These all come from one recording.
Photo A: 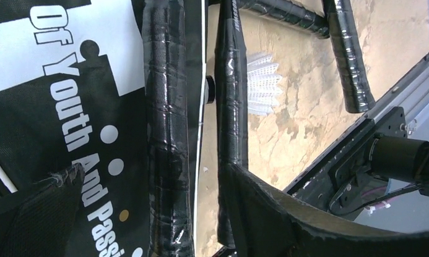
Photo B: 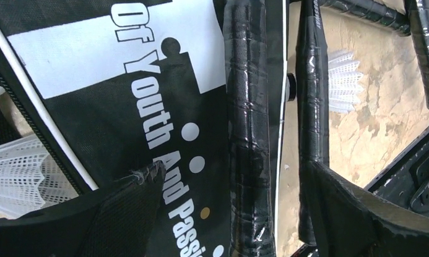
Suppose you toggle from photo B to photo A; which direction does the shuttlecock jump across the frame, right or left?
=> left
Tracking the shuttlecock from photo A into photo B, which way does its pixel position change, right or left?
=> right
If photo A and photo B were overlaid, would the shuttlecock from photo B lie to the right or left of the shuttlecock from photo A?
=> right
